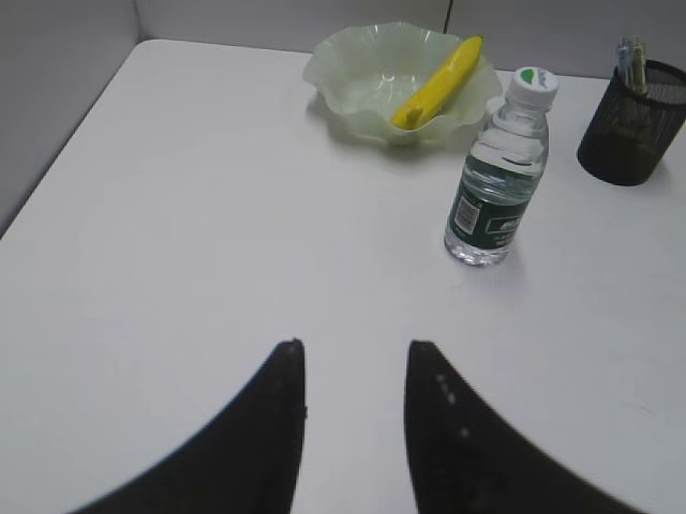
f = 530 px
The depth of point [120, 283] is 42.9 cm.
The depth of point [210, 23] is 68.6 cm.
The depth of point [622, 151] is 53.0 cm.
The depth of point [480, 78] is 60.1 cm.
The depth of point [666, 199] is 54.3 cm.
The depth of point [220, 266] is 44.7 cm.
